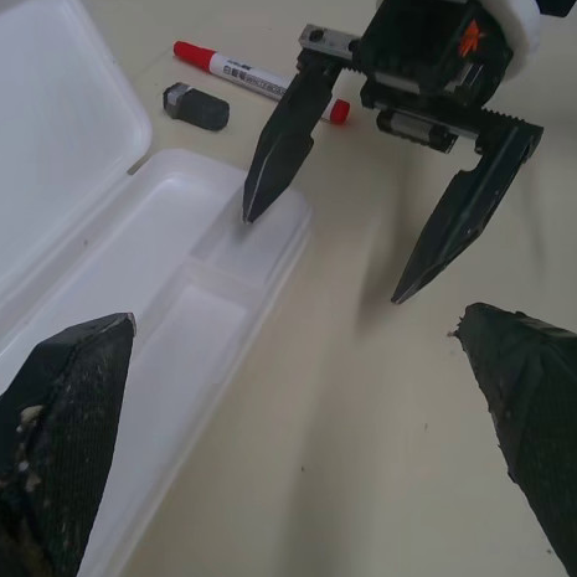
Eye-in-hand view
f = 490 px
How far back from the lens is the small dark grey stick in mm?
282
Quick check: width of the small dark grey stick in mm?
19
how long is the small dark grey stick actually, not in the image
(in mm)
41
